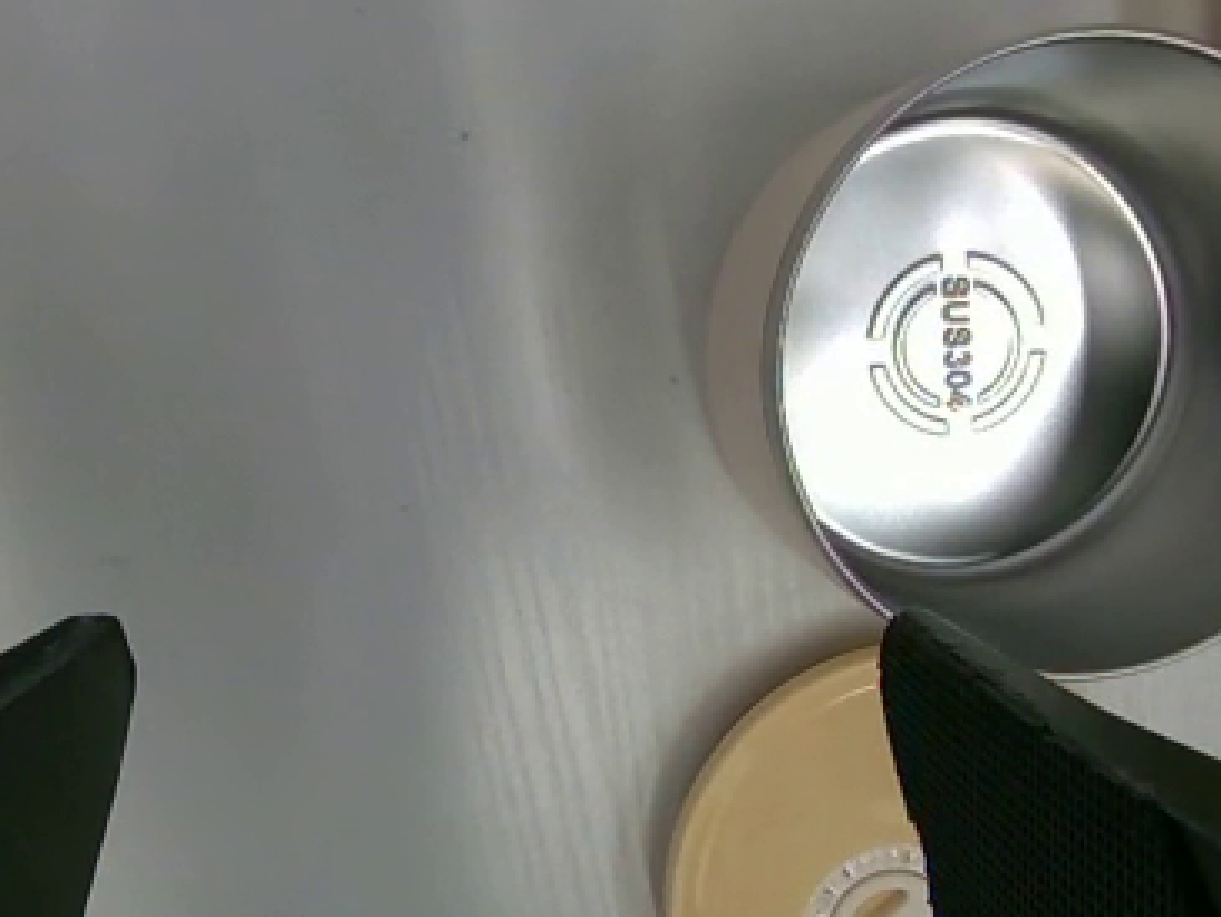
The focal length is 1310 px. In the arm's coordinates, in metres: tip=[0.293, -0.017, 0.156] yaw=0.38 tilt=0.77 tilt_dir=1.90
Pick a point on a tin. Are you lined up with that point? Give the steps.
Tin: pixel (1072, 343)
Going straight down, the gripper lands at: (469, 504)
Error right in the picture ≈ 0.130 m
Error up in the picture ≈ 0.035 m
Picture right, in the arm's axes = (cos(yaw), sin(yaw)) = (cos(0.38), sin(0.38)) = (0.929, 0.371)
Picture up, in the arm's axes = (-sin(yaw), cos(yaw)) = (-0.371, 0.929)
Move = error right × picture right + error up × picture up = 0.130 × (0.929, 0.371) + 0.035 × (-0.371, 0.929) = (0.108, 0.081) m
Goal = tip + move = (0.293, -0.017) + (0.108, 0.081) = (0.401, 0.064) m
Length of the move = √(0.108² + 0.081²) = 0.135 m
Lined up (within 0.02 m)? 0.135 ≥ 0.02, so no
